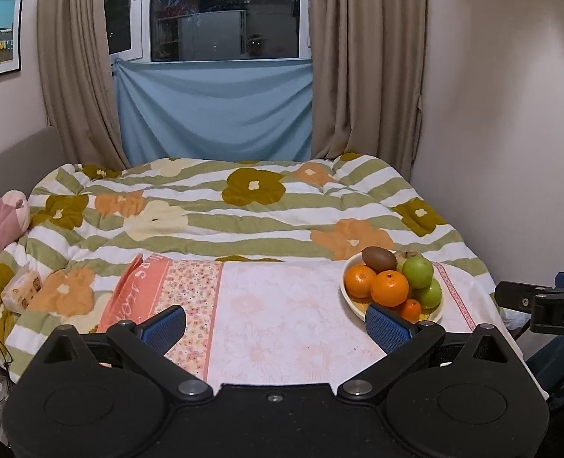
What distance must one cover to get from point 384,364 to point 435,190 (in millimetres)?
1515

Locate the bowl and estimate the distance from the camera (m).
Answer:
[352, 303], 0.412 m

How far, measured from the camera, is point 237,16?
1.214 metres

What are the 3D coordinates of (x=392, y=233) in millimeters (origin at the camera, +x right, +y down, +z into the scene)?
(385, 12, 919)

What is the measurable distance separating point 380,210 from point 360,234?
0.164m

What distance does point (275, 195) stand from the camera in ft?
3.465

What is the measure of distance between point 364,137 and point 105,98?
141.7 cm

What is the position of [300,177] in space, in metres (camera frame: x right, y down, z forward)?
(0.083, -0.233, 1.251)

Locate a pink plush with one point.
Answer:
[3, 223]

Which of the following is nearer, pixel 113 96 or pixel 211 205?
pixel 211 205

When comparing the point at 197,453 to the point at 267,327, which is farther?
the point at 267,327

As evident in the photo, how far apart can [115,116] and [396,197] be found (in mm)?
1522

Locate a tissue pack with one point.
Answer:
(20, 293)

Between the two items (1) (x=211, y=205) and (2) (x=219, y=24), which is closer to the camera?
(1) (x=211, y=205)

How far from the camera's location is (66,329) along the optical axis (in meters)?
0.075

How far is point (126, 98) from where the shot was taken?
1320mm

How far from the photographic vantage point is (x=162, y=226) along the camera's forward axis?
0.924 meters

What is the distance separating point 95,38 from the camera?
37.55 inches

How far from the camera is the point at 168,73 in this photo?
4.269 ft

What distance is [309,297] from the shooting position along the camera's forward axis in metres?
0.465
